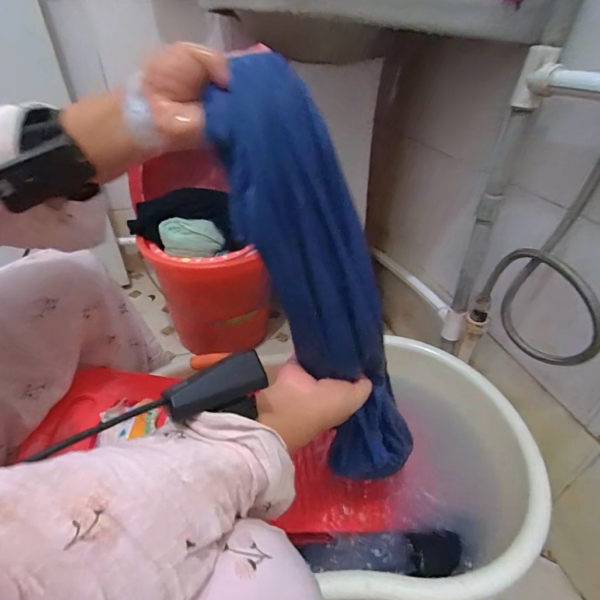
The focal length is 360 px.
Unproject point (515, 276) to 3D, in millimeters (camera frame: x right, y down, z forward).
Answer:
(324, -35, 540)

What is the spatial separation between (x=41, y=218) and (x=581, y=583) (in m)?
0.874

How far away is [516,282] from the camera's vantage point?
0.526 meters

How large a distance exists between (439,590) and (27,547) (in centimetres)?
41.1

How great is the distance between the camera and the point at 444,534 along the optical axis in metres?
0.496

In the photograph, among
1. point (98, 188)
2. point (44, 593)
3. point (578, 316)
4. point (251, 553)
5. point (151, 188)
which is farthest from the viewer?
point (151, 188)

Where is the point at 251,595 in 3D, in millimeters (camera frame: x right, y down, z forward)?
(-26, 156, 189)

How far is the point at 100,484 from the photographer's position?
0.181m

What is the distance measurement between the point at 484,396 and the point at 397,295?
14.31 inches

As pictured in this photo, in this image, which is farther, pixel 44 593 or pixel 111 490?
pixel 111 490

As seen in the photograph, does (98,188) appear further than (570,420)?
No

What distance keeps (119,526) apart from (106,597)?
2.7 centimetres

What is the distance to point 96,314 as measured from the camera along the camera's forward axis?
47.6 cm

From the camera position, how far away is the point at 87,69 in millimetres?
939

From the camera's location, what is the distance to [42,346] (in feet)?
1.342

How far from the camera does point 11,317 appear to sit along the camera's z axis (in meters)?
0.388

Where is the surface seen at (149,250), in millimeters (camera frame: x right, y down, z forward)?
(-313, -103, 743)

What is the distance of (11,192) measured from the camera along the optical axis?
0.261 metres

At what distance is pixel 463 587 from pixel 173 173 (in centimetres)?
103.1

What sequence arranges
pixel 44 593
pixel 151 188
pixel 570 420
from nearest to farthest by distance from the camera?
pixel 44 593
pixel 570 420
pixel 151 188

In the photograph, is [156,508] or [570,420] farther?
[570,420]

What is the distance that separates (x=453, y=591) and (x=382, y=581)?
75 mm

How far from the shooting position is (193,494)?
0.196 meters
